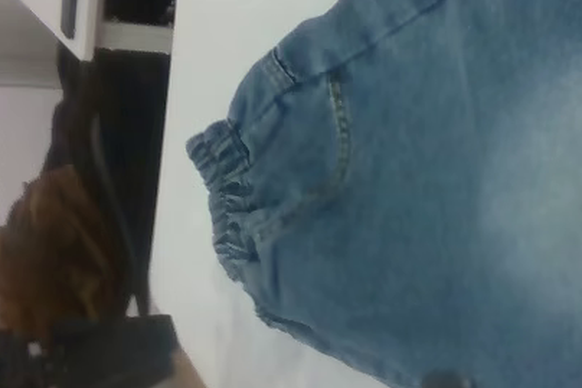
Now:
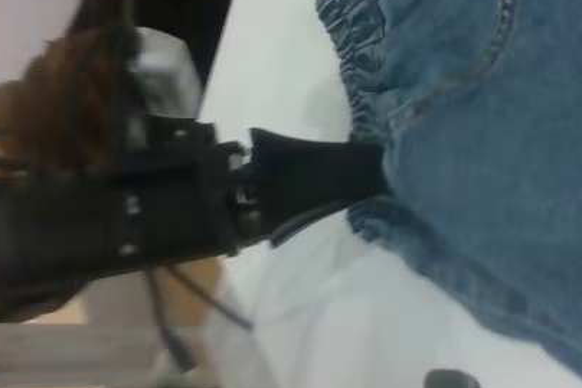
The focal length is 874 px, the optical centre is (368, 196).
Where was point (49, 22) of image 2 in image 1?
[29, 164]
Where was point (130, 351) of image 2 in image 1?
out of view
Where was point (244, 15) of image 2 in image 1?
[173, 142]
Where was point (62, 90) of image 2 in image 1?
[47, 227]
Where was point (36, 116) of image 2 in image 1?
[26, 257]
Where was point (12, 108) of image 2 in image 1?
[2, 255]
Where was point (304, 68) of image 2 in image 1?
hidden
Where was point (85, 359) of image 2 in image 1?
out of view
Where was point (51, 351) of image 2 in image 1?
out of view
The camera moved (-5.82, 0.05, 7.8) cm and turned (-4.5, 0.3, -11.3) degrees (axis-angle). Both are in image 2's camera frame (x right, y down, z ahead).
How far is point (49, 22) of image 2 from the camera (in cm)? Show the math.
In image 1: (29, 164)
Lens distortion: small
Without the rotation = (29, 164) rotated by (4.5, -0.3, 11.3) degrees = (40, 28)
Shift in x = 40 - 49 = -9 px, too small to triangulate
Depth ≈ 291.2 cm
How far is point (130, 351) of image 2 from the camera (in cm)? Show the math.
In image 1: out of view, so can't triangulate
Depth ≈ 155.6 cm
